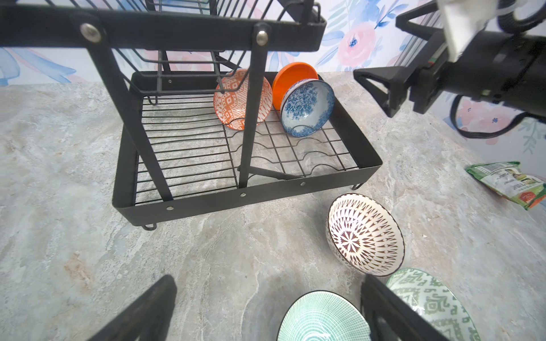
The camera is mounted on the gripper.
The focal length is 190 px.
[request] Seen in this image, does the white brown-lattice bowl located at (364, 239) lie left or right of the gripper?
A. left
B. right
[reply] B. right
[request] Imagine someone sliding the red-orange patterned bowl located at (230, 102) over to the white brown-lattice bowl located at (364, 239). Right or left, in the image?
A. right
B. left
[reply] A. right
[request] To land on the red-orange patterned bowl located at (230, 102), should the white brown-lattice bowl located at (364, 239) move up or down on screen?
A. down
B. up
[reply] B. up
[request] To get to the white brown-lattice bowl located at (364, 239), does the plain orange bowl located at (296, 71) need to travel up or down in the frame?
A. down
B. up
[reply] A. down
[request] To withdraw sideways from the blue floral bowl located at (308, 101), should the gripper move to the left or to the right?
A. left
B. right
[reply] A. left
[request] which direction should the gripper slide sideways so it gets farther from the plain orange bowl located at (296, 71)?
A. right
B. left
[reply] B. left
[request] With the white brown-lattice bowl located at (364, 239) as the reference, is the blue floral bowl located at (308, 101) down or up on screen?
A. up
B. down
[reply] A. up
